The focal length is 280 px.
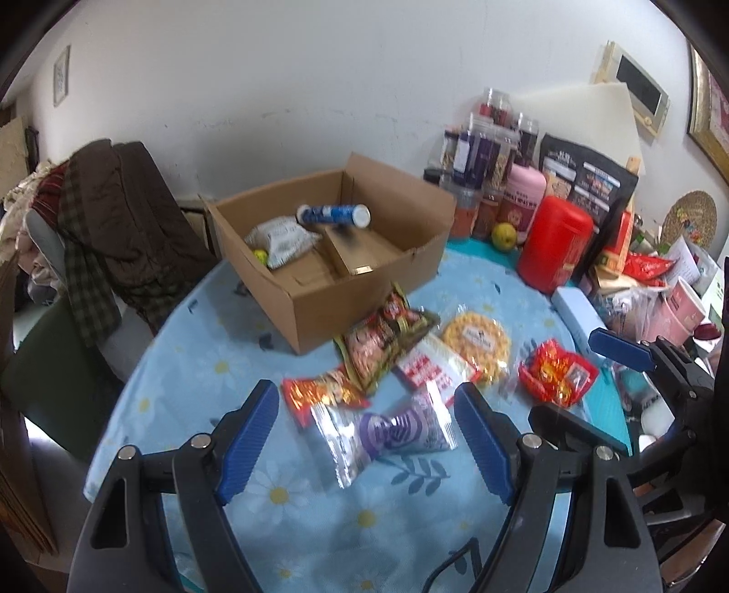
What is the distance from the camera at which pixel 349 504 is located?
184 mm

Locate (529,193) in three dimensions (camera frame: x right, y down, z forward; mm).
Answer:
(319, -222, 438)

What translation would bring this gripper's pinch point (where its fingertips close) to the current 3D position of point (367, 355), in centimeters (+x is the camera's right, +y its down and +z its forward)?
(0.4, 0.8, 12.8)

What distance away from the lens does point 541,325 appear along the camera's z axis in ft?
1.147

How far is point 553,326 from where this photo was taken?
33.9 centimetres

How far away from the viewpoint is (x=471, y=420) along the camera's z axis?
9.3 cm

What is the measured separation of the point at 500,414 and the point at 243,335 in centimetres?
27.1

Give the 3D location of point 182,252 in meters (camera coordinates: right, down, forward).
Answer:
(-0.573, -0.177, 0.739)

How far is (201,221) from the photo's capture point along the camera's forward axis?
836 mm

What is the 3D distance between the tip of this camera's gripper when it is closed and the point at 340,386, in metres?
0.119

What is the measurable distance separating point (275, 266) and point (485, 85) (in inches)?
22.63

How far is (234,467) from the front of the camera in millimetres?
67

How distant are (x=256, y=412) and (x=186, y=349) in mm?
221

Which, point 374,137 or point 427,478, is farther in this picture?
point 374,137

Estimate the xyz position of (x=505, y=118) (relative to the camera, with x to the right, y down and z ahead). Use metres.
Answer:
(0.293, -0.393, 0.423)

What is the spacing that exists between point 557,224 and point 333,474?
1.432 feet

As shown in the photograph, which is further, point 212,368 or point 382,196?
point 382,196

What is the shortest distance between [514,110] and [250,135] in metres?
0.673

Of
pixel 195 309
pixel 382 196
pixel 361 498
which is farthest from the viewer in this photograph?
pixel 382 196

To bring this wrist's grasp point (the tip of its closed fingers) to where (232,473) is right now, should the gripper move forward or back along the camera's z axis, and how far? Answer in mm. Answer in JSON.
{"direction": "back", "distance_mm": 65}

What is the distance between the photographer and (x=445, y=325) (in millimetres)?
322

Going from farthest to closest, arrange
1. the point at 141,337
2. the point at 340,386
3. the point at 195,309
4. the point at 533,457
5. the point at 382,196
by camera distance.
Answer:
the point at 141,337 → the point at 382,196 → the point at 195,309 → the point at 340,386 → the point at 533,457

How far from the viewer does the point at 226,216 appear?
1.172 feet

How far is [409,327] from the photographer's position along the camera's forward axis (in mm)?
248

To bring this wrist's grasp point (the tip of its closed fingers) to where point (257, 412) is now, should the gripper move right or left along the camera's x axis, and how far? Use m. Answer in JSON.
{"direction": "left", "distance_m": 0.038}

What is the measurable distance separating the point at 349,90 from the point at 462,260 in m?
0.474

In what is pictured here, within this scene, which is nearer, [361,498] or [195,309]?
[361,498]
